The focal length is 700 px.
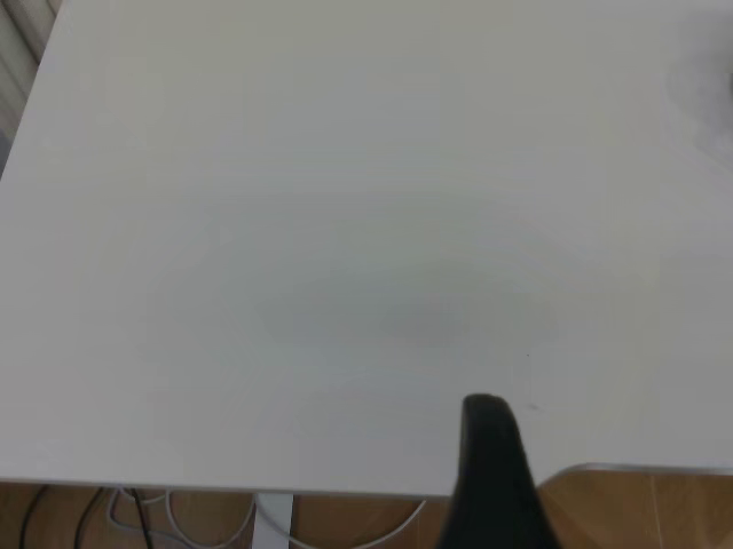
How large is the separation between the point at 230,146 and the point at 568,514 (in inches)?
35.71

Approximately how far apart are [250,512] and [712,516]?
802 millimetres

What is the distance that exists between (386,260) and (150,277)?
0.568 ft

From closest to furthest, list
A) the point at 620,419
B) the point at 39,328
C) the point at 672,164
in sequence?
the point at 620,419
the point at 39,328
the point at 672,164

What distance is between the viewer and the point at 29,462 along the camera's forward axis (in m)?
0.46

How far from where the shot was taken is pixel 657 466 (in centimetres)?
44.5

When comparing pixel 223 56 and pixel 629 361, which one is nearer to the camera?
pixel 629 361

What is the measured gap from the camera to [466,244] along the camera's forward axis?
52.2 cm

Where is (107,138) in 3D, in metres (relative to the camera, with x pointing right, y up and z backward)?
(-0.216, 0.116, -0.571)

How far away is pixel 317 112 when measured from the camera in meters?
0.58

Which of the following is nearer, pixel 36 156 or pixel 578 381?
pixel 578 381

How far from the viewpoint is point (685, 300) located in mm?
498

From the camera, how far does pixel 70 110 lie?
585 mm

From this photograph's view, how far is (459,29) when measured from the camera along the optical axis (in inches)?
24.19

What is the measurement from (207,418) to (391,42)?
353 millimetres

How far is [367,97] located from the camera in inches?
23.01

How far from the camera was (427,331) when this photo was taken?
1.614 feet

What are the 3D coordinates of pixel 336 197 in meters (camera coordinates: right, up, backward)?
(-0.030, 0.066, -0.543)

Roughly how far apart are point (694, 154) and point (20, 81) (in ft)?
1.90

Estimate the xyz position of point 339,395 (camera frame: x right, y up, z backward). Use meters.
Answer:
(-0.023, -0.076, -0.473)

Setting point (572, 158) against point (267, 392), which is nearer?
point (267, 392)

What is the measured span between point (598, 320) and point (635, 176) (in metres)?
0.13

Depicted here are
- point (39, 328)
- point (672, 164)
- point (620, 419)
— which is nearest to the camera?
point (620, 419)
